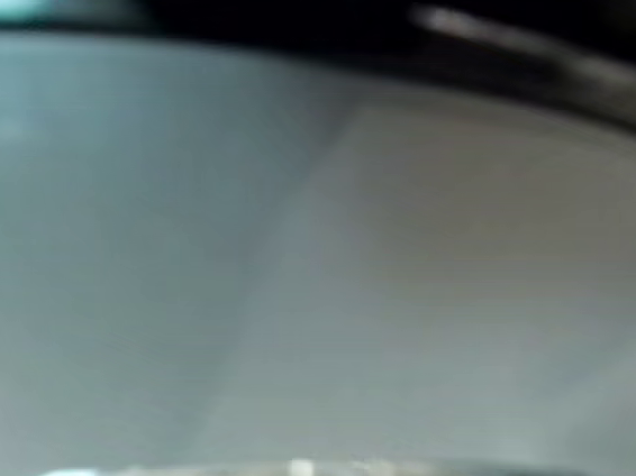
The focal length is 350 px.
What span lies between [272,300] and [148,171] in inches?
1.33

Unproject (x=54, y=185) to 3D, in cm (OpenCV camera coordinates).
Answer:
(-4.9, -1.0, 6.6)

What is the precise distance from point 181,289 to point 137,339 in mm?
15

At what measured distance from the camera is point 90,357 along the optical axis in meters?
0.07

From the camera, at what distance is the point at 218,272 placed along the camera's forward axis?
70 mm

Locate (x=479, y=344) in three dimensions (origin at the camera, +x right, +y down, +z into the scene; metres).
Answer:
(0.033, 0.022, 0.071)

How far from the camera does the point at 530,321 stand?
7.0cm

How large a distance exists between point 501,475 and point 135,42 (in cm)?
11.6

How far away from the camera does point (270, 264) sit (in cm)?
6.9

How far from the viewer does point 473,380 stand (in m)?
0.07

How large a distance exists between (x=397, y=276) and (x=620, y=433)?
0.07m

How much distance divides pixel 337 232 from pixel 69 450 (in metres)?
0.08

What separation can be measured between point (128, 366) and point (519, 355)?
0.08 meters

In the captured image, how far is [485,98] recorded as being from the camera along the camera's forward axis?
0.203 ft

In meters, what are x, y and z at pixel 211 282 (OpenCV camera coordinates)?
(-0.021, 0.009, 0.070)

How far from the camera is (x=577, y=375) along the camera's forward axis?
0.242ft

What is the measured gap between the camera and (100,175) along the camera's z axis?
66 millimetres

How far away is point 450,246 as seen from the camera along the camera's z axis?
0.222ft
